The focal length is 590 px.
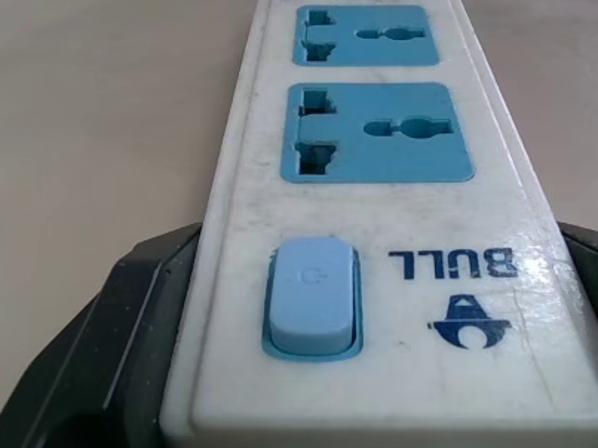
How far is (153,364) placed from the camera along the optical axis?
0.070 meters

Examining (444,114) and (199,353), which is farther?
(444,114)

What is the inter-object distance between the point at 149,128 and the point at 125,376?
0.374 ft

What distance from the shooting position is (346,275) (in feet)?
0.251

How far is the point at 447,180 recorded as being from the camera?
96 millimetres

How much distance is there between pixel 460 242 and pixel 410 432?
3.0cm

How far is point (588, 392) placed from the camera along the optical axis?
0.218 feet

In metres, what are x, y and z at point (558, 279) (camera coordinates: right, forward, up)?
(0.035, 0.078, -0.008)

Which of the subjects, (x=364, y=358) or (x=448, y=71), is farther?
(x=448, y=71)

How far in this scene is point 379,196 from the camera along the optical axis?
9.4 centimetres

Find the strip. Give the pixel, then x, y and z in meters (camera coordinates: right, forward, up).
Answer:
[379, 215], at (0.012, 0.090, 0.001)

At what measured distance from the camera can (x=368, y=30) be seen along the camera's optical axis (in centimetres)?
14.4

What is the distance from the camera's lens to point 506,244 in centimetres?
8.4

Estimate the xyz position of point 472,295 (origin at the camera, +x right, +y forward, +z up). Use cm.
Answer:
(2.3, 7.7, -0.9)

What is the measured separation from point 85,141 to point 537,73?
13.9cm

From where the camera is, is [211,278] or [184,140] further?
[184,140]

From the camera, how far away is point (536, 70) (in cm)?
18.4
